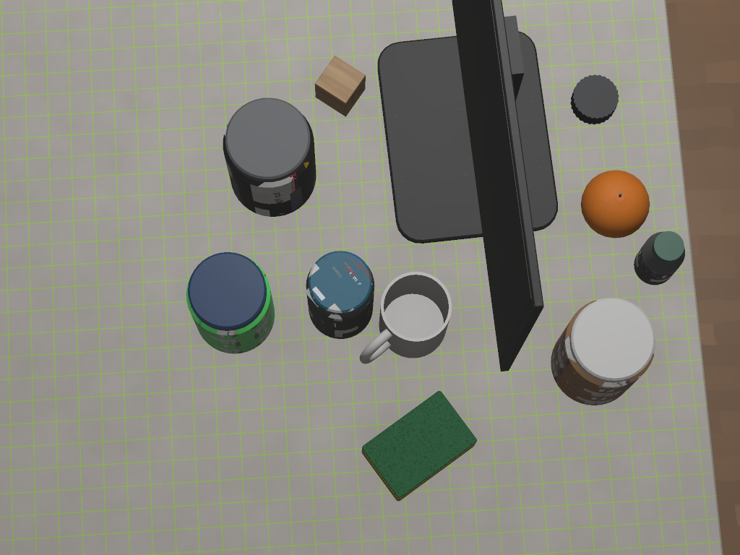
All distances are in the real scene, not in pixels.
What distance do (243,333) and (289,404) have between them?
0.125 meters

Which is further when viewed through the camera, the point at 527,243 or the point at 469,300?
the point at 469,300

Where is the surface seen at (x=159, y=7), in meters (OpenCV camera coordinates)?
(-0.225, -0.289, 1.909)

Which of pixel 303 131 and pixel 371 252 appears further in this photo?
pixel 371 252

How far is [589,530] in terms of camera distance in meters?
1.797

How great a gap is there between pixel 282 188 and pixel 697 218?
3.527 ft

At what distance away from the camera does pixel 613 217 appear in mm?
1805

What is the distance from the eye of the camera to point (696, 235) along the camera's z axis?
104.67 inches

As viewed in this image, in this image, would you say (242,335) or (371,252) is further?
(371,252)

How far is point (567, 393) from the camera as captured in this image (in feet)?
5.934

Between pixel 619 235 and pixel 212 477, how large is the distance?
0.482 metres

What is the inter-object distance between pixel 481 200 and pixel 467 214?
0.100m

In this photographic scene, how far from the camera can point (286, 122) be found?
5.692 ft

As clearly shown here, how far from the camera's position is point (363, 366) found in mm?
1830

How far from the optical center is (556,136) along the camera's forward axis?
1.884 meters

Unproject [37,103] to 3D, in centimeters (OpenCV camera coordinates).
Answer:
(-35.2, -18.4, 188.5)

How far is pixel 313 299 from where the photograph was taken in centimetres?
171.0

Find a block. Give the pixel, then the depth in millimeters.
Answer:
(340, 86), 1843 millimeters
